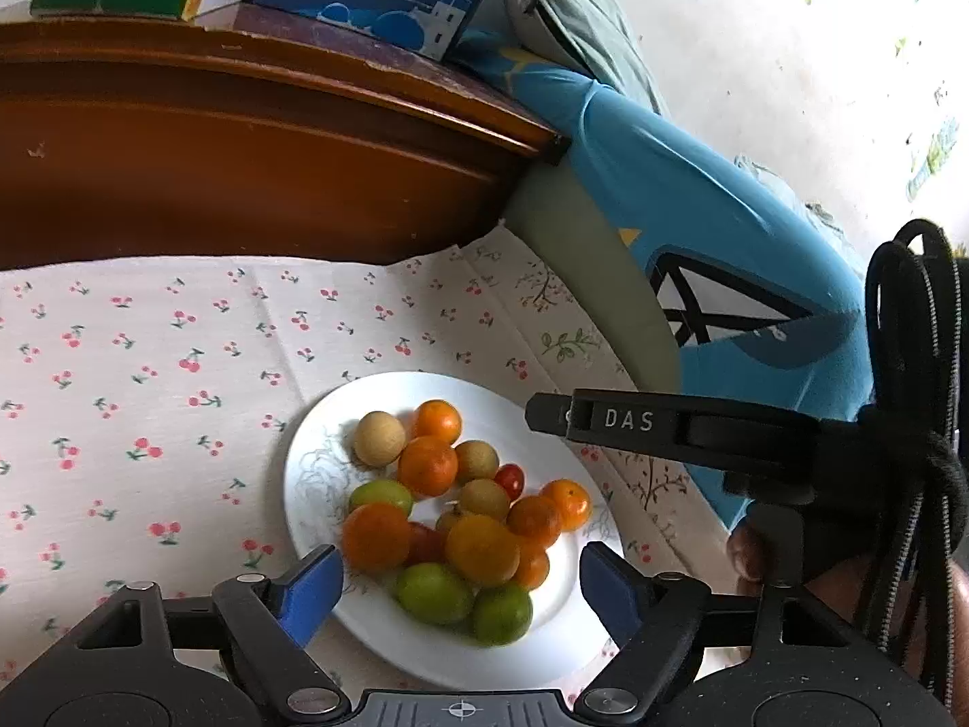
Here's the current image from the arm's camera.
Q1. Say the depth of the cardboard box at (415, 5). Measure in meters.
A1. 0.385

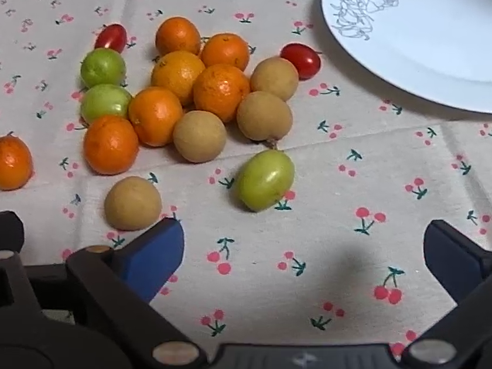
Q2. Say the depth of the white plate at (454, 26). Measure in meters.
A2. 0.298

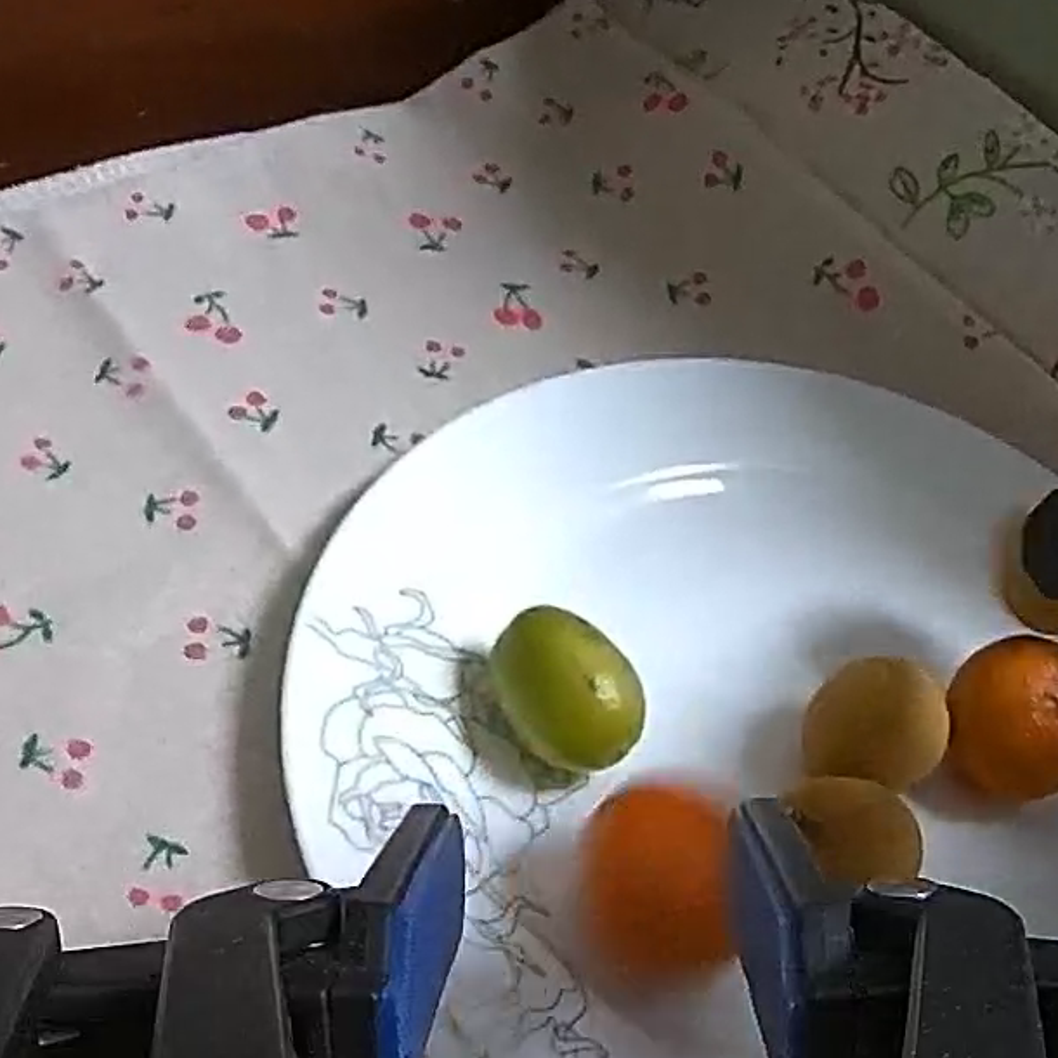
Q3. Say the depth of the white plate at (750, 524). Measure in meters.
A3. 0.281

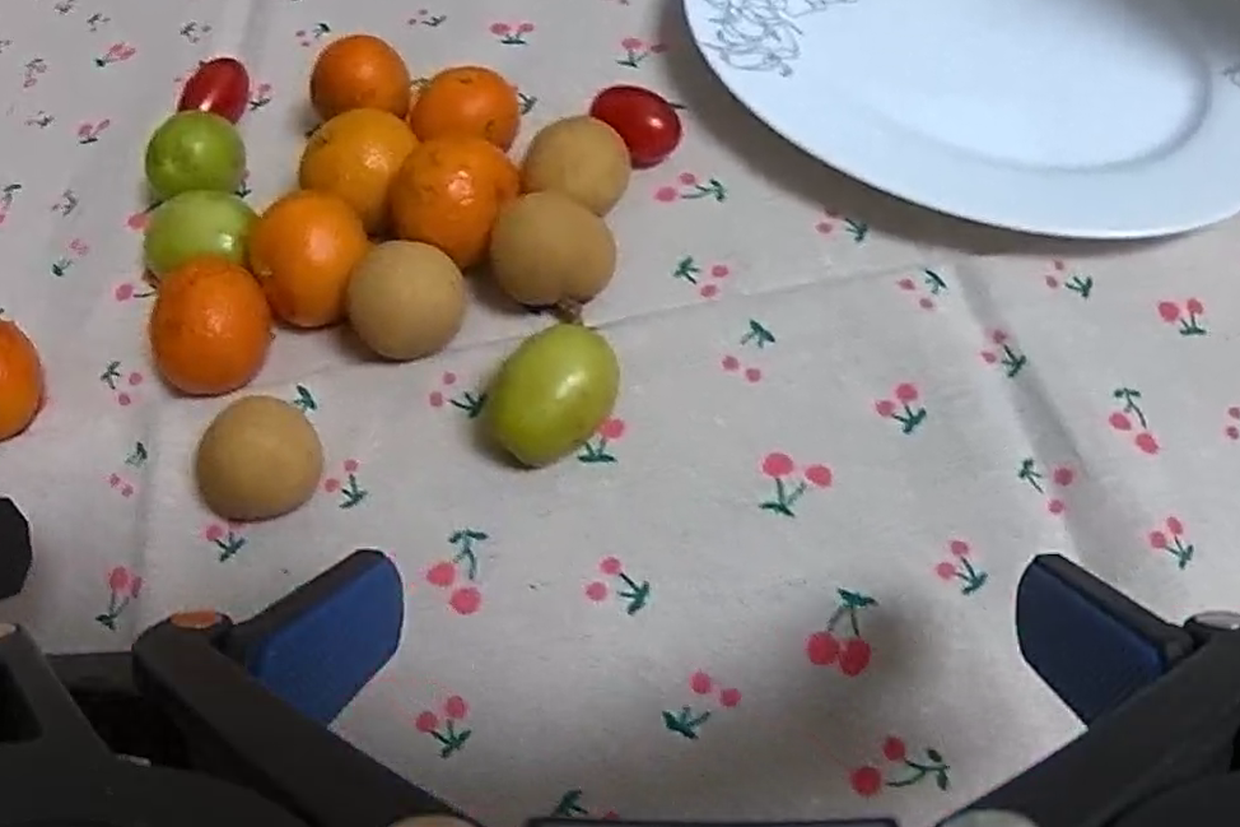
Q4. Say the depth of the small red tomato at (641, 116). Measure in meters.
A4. 0.246

